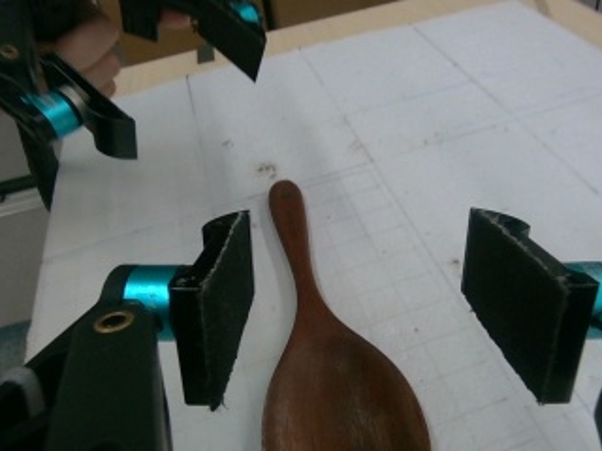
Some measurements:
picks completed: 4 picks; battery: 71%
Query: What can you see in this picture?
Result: A brown wooden spoon lies on a white surface marked with faint lines, between the black pads of a gripper, with a similar gripper and part of a hand at the upper left.
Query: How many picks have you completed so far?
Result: 4 picks
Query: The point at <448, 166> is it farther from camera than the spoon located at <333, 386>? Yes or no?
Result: yes
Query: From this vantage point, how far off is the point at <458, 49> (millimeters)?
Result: Along the camera's viewing axis, the point at <458, 49> is 403mm out.
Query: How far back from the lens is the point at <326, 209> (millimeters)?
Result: From the look of it, the point at <326, 209> is 287mm from the camera.
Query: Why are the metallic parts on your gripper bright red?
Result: They aren't red; the metallic parts on the gripper are bright blue.
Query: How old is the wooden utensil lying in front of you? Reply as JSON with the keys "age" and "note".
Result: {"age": null, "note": "The age can't be told from the photo."}
